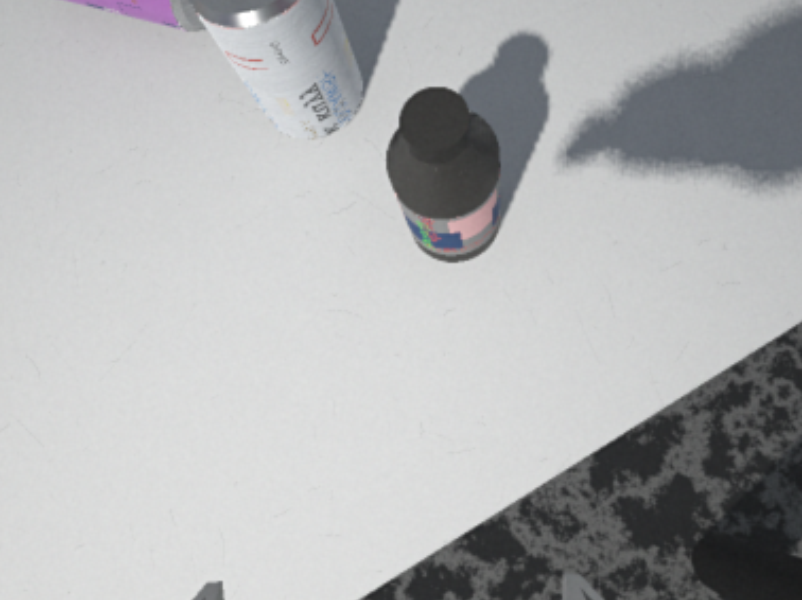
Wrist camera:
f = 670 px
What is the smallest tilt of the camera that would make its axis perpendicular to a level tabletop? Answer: 16°
